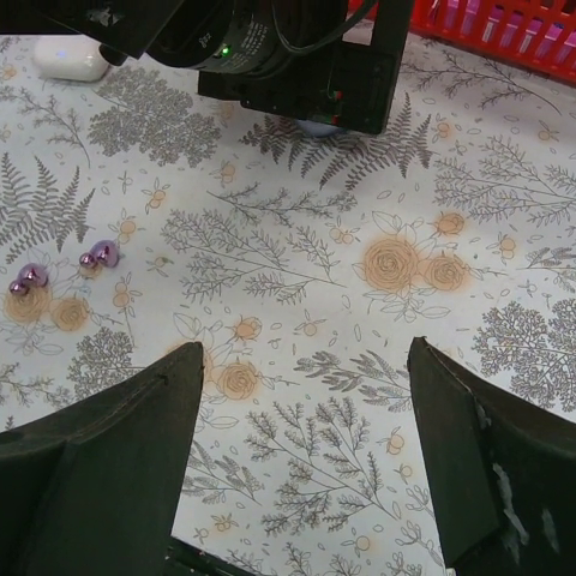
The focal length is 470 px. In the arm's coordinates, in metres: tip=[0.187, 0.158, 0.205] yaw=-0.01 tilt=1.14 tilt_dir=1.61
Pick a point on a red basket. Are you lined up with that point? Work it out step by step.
Red basket: pixel (569, 42)
Spot straight below the gripper: (338, 392)
Gap right in the image ≈ 0.173 m
Gap up in the image ≈ 0.247 m
Image right, in the arm's axes = (cos(yaw), sin(yaw)) = (cos(-0.01), sin(-0.01)) = (1.000, -0.010)
Image up, in the arm's axes = (-sin(yaw), cos(yaw)) = (0.010, 1.000)
Move = gap right × image right + gap up × image up = 0.173 × (1.000, -0.010) + 0.247 × (0.010, 1.000) = (0.175, 0.245) m
Goal = tip + move = (0.187, 0.158) + (0.175, 0.245) = (0.362, 0.403) m
Distance to move = √(0.175² + 0.245²) = 0.301 m
Lined up (within 0.02 m)? 0.301 ≥ 0.02, so no
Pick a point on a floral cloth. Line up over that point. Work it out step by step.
Floral cloth: pixel (514, 227)
Spot straight below the gripper: (338, 392)
Gap right in the image ≈ 0.133 m
Gap up in the image ≈ 0.121 m
Image right, in the arm's axes = (cos(yaw), sin(yaw)) = (cos(-0.01), sin(-0.01)) = (1.000, -0.010)
Image up, in the arm's axes = (-sin(yaw), cos(yaw)) = (0.010, 1.000)
Move = gap right × image right + gap up × image up = 0.133 × (1.000, -0.010) + 0.121 × (0.010, 1.000) = (0.134, 0.120) m
Goal = tip + move = (0.187, 0.158) + (0.134, 0.120) = (0.321, 0.278) m
Distance to move = √(0.134² + 0.120²) = 0.180 m
Already lined up (within 0.02 m)? 0.180 ≥ 0.02, so no
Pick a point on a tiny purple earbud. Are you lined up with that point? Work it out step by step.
Tiny purple earbud: pixel (34, 275)
Spot straight below the gripper: (338, 392)
Gap right in the image ≈ -0.237 m
Gap up in the image ≈ 0.088 m
Image right, in the arm's axes = (cos(yaw), sin(yaw)) = (cos(-0.01), sin(-0.01)) = (1.000, -0.010)
Image up, in the arm's axes = (-sin(yaw), cos(yaw)) = (0.010, 1.000)
Move = gap right × image right + gap up × image up = -0.237 × (1.000, -0.010) + 0.088 × (0.010, 1.000) = (-0.236, 0.090) m
Goal = tip + move = (0.187, 0.158) + (-0.236, 0.090) = (-0.049, 0.248) m
Distance to move = √((-0.236)² + 0.090²) = 0.253 m
Lined up (within 0.02 m)? 0.253 ≥ 0.02, so no
